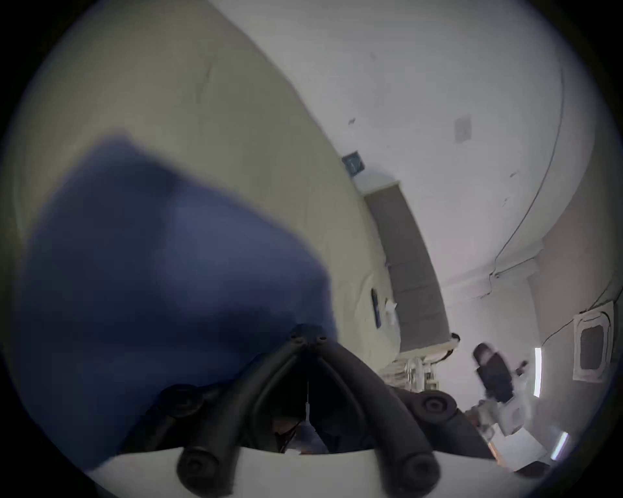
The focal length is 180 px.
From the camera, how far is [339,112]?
2.830ft

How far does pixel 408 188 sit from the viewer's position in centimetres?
138.7

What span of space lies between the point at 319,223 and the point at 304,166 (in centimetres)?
14.9

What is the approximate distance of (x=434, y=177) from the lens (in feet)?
4.135

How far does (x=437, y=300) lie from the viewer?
795mm

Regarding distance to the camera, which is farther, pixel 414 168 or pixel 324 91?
pixel 414 168

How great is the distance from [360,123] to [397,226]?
0.691m

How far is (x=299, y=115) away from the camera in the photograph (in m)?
0.565

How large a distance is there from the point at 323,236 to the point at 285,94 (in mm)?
571

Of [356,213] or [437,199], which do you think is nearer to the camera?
[356,213]

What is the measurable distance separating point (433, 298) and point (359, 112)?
3.658 ft

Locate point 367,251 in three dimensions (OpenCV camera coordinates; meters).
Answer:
(0.228, 0.005, 0.736)

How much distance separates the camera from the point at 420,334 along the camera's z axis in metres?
0.756

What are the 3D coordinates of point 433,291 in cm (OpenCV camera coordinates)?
(64.4, 22.0, 82.5)

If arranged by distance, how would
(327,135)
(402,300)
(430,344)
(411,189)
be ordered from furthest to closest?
(411,189)
(327,135)
(402,300)
(430,344)

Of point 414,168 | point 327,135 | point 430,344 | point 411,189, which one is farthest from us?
point 411,189

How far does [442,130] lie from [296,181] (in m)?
1.294

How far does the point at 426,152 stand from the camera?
41.93 inches

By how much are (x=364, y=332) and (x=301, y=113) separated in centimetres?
81.3

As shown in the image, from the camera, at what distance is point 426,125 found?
0.877 metres

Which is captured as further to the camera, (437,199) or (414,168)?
(437,199)

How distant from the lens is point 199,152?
0.468 feet

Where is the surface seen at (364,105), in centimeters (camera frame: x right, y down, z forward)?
(30.0, -82.9, 81.9)
